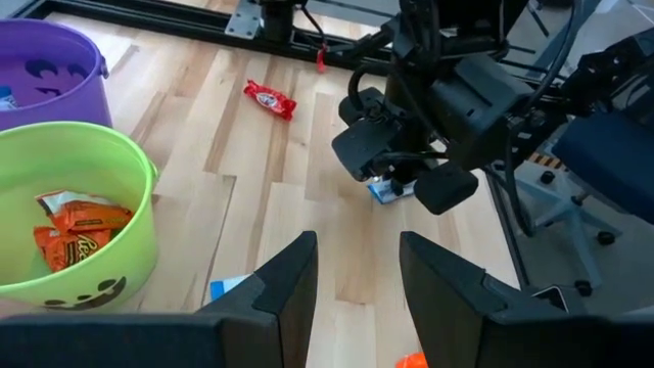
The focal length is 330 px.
gripper-closest of the red candy at column 267, row 96 and the green cup ... The green cup
